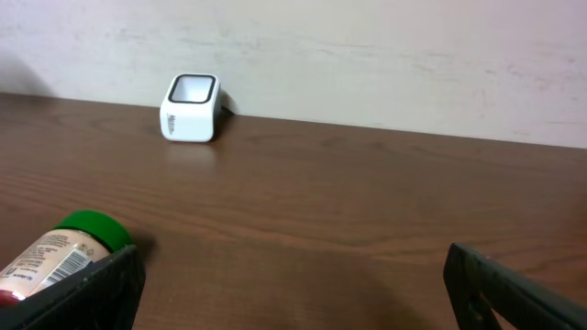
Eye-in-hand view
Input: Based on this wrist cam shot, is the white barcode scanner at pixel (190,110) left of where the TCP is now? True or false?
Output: True
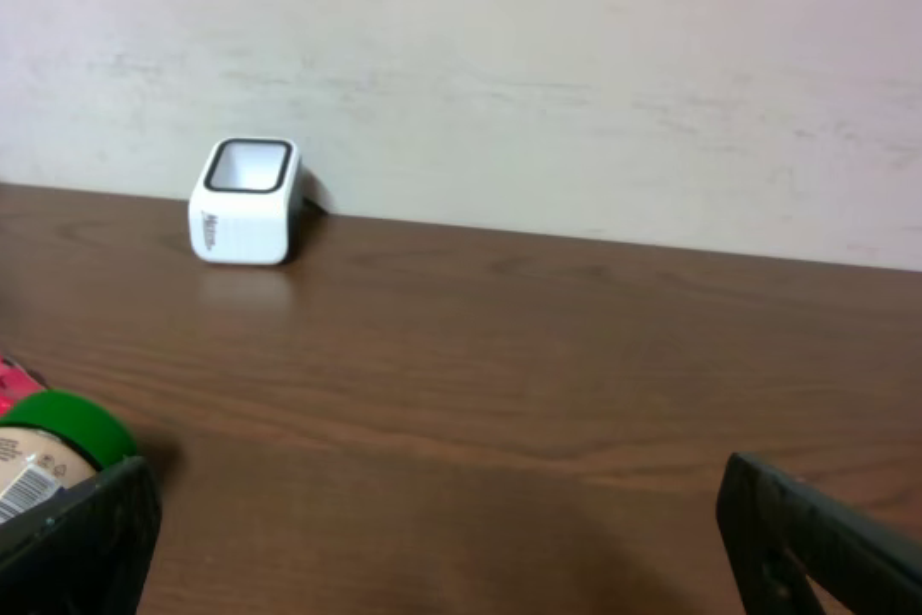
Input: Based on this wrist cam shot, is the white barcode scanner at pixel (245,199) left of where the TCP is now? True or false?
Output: True
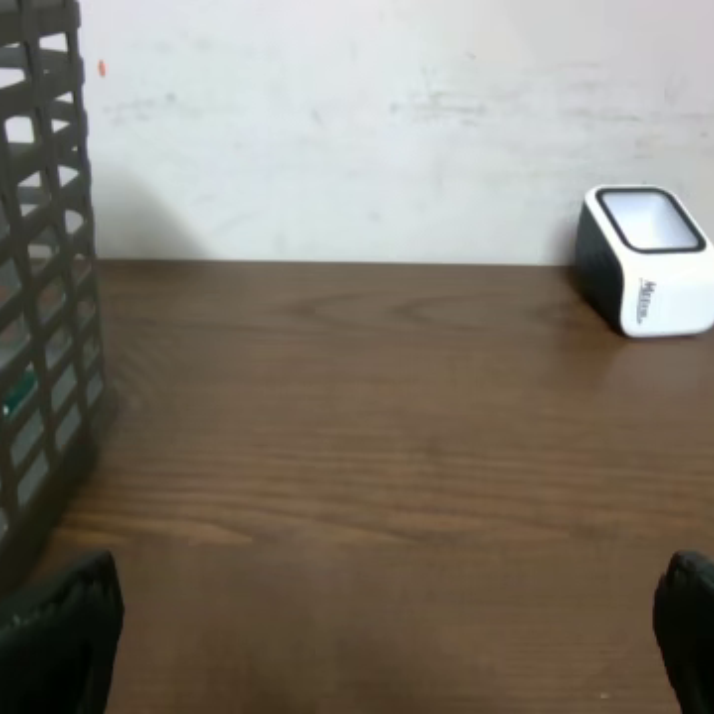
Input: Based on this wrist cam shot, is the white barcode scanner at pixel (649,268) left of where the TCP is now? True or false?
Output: False
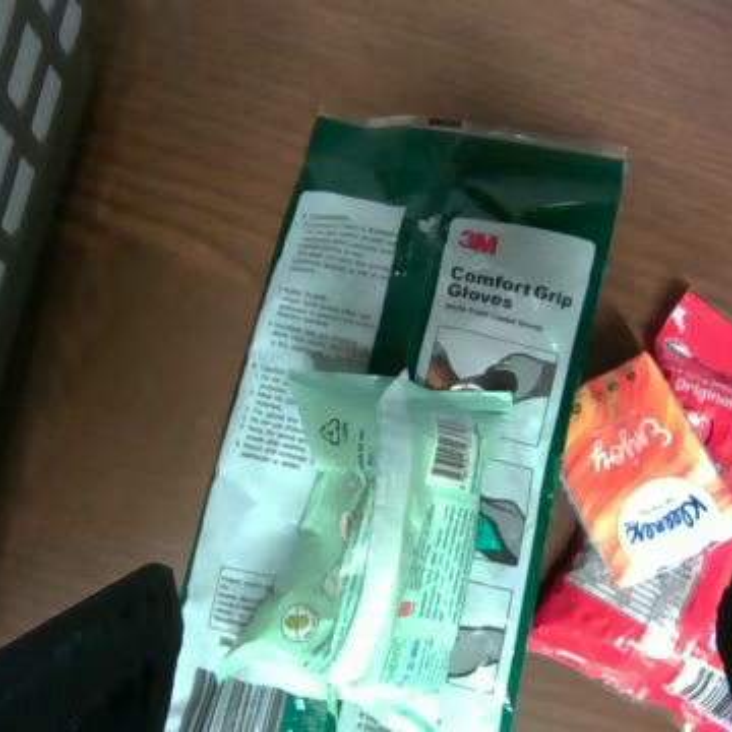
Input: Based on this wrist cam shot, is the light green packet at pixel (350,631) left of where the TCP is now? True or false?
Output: True
